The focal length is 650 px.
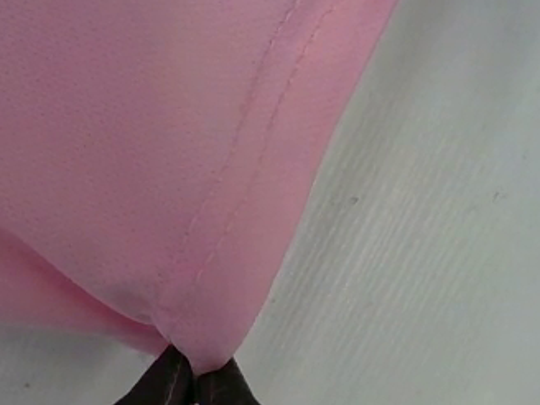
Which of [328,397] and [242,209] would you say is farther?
[328,397]

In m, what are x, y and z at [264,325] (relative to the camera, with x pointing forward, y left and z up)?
(0.185, 0.002, -0.036)

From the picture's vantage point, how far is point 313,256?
7.31 inches

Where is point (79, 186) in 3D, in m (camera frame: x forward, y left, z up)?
(0.148, 0.044, 0.004)

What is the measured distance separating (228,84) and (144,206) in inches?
1.37

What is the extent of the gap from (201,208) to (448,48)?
83mm

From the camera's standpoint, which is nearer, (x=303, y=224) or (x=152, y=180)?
(x=152, y=180)

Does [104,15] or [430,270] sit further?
[430,270]

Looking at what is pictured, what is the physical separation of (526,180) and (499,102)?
0.03 metres

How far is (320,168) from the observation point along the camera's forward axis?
0.18 m

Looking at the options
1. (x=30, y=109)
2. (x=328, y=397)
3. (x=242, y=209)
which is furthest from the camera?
(x=328, y=397)

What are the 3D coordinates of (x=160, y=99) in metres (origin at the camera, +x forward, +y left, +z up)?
(0.150, 0.025, 0.023)

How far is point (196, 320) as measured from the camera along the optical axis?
15.5cm

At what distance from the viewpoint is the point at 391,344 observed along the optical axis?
0.693 ft

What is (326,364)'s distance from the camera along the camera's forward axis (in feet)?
0.66

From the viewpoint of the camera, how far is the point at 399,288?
20.5 centimetres

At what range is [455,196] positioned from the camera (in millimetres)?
204

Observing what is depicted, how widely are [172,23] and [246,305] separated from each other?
2.84 inches

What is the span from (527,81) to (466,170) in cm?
3.1

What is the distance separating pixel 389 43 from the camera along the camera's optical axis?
17.7cm

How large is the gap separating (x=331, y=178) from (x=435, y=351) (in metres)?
0.08

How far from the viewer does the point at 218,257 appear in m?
0.16

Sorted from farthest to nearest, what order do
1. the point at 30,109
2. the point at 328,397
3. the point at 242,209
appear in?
1. the point at 328,397
2. the point at 242,209
3. the point at 30,109
